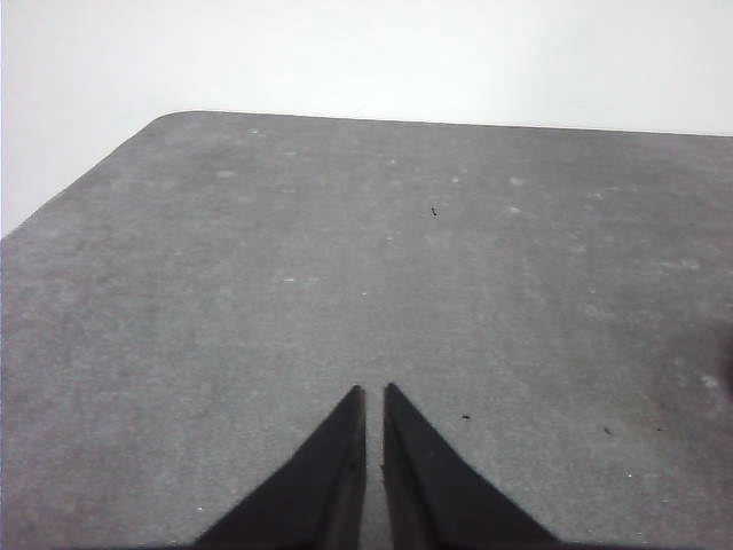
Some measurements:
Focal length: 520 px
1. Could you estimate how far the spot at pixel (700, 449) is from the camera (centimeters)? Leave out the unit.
26.4
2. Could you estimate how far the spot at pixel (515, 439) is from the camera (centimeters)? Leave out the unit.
26.5
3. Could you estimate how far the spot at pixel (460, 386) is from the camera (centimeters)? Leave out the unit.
29.5
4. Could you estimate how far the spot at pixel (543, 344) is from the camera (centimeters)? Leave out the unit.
32.9
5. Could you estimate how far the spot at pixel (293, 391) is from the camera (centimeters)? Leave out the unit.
28.7
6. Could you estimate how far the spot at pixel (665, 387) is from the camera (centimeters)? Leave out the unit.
30.1
